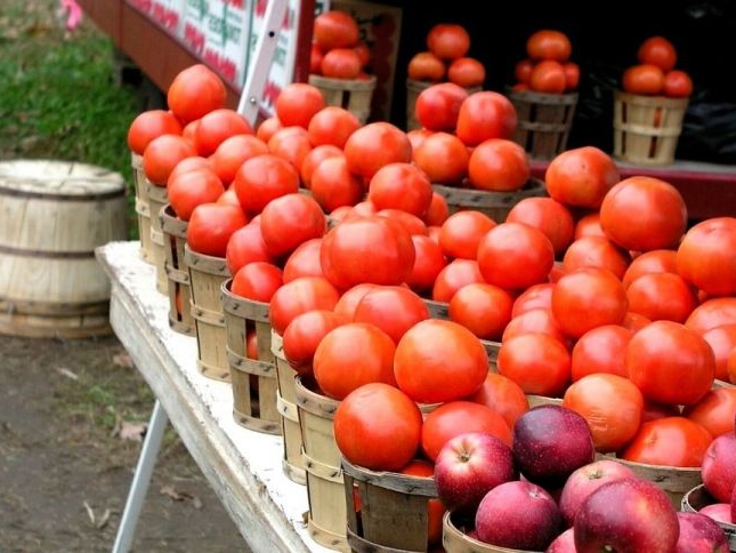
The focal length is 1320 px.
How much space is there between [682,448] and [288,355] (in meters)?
0.68

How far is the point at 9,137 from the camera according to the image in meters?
9.31

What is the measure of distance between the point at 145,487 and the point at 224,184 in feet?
3.23

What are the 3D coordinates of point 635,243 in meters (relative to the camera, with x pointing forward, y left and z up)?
(2.52, -0.51, 0.06)

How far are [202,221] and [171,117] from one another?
3.06 feet

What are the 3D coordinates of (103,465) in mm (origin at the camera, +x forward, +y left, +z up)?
(5064, 1017, -726)

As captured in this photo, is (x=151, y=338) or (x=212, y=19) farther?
(x=212, y=19)

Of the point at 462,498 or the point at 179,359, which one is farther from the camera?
the point at 179,359

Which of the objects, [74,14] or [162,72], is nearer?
[162,72]

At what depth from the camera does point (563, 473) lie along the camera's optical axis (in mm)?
1645

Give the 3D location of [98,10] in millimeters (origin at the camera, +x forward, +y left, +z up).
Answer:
(9753, 1993, 1963)

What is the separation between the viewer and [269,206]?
265cm

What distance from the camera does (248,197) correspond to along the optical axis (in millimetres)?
2877

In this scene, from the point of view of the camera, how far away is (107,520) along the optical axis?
4661mm

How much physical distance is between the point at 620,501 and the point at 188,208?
1824 mm

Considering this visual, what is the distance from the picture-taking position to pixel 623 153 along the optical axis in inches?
195

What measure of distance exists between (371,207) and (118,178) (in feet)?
12.3

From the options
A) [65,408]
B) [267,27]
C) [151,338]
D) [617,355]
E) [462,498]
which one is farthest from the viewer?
[65,408]

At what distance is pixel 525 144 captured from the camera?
187 inches

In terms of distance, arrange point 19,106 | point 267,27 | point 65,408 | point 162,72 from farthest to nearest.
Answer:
point 19,106 → point 162,72 → point 65,408 → point 267,27

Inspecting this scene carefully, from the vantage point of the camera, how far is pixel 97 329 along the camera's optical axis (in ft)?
20.6

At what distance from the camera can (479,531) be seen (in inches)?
62.0

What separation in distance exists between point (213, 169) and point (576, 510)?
70.4 inches
